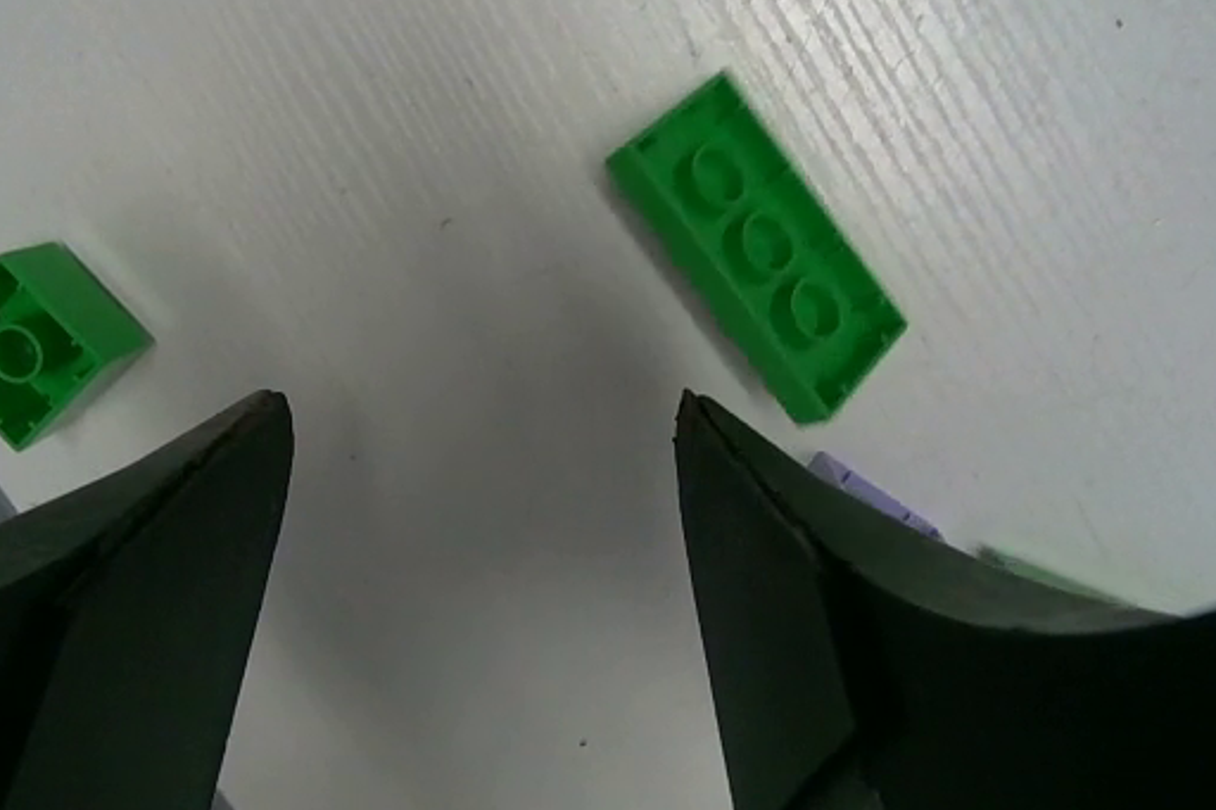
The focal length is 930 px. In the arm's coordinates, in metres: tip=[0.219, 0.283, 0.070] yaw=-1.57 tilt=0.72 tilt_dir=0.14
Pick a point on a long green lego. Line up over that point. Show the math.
Long green lego: pixel (758, 245)
Where the gripper would land: (524, 345)
Offset right in the picture: about 0.048 m
Offset up in the picture: about 0.024 m
Picture right, in the arm's axes = (cos(yaw), sin(yaw)) = (cos(-1.57), sin(-1.57)) = (0.001, -1.000)
Picture up, in the arm's axes = (-sin(yaw), cos(yaw)) = (1.000, 0.001)
Move = offset right * picture right + offset up * picture up = 0.048 * (0.001, -1.000) + 0.024 * (1.000, 0.001) = (0.024, -0.048) m
Target = tip + move = (0.219, 0.283) + (0.024, -0.048) = (0.243, 0.235) m
Length of the move = sqrt(0.024^2 + (-0.048)^2) = 0.054 m
Lined up already (within 0.02 m)? 0.054 >= 0.02, so no
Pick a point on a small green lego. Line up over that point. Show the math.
Small green lego: pixel (34, 343)
Where the gripper would land: (524, 345)
Offset right in the picture: about -0.103 m
Offset up in the picture: about 0.001 m
Picture right, in the arm's axes = (cos(yaw), sin(yaw)) = (cos(-1.57), sin(-1.57)) = (0.001, -1.000)
Picture up, in the arm's axes = (-sin(yaw), cos(yaw)) = (1.000, 0.001)
Move = offset right * picture right + offset up * picture up = -0.103 * (0.001, -1.000) + 0.001 * (1.000, 0.001) = (0.001, 0.103) m
Target = tip + move = (0.219, 0.283) + (0.001, 0.103) = (0.220, 0.386) m
Length of the move = sqrt(0.001^2 + 0.103^2) = 0.103 m
Lined up already (within 0.02 m)? 0.103 >= 0.02, so no
